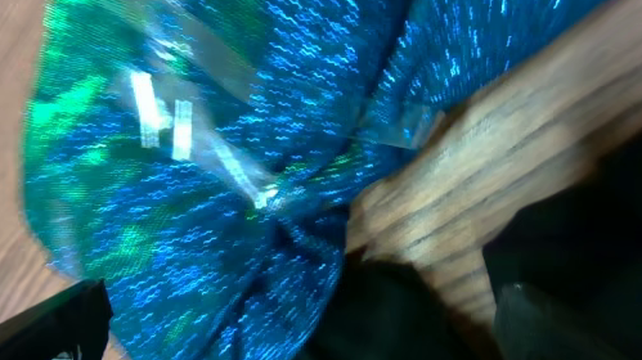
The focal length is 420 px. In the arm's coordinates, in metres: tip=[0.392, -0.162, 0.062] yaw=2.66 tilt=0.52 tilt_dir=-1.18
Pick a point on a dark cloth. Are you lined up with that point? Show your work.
Dark cloth: at (610, 244)
Spot straight below the gripper: (381, 221)
Error right in the picture: about 0.074 m
Error up in the picture: about 0.004 m
Picture right, in the arm's axes = (cos(yaw), sin(yaw)) = (cos(2.66), sin(2.66)) = (-0.886, 0.463)
Picture up, in the arm's axes = (-sin(yaw), cos(yaw)) = (-0.463, -0.886)
Move = error right * picture right + error up * picture up = 0.074 * (-0.886, 0.463) + 0.004 * (-0.463, -0.886) = (-0.067, 0.031) m
Target = tip + move = (0.392, -0.162) + (-0.067, 0.031) = (0.325, -0.131) m
Length of the move = sqrt((-0.067)^2 + 0.031^2) = 0.074 m
Lined up (within 0.02 m)? 0.074 >= 0.02, so no
